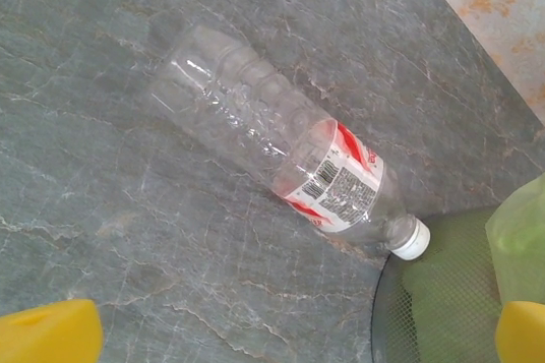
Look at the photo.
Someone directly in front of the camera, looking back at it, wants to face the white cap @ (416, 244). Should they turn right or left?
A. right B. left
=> B.
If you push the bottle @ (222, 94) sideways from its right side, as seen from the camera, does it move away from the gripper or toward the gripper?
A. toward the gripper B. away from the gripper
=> B.
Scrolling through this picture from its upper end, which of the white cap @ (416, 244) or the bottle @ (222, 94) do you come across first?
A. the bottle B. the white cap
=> A.
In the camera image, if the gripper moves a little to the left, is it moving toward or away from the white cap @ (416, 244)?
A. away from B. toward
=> A.
